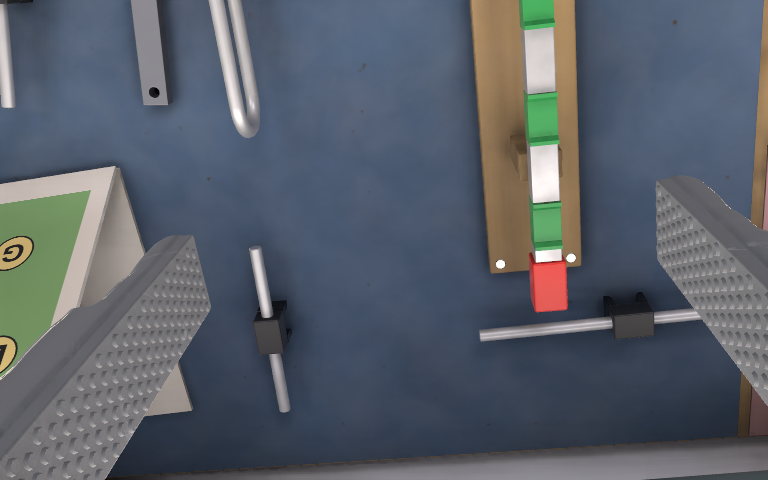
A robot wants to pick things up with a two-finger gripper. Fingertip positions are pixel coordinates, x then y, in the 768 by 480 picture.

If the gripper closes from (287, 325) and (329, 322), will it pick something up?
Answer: No

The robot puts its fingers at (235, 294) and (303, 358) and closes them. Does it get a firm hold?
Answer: Yes

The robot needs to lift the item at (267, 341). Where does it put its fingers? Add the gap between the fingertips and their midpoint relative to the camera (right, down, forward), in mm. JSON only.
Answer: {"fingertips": [[248, 291], [290, 288]], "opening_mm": 30, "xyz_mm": [-79, 34, 506]}

